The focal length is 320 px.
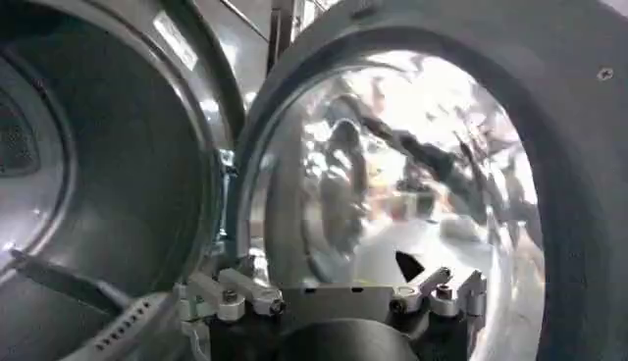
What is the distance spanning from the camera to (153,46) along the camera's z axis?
42.9cm

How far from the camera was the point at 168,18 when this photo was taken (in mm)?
442

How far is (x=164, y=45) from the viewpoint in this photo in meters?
0.439

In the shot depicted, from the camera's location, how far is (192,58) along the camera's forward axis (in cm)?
47.7

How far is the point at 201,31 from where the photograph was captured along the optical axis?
0.467m

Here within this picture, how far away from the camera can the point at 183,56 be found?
0.463 metres

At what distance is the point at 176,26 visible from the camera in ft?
1.484

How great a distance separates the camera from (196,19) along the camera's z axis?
1.484 ft
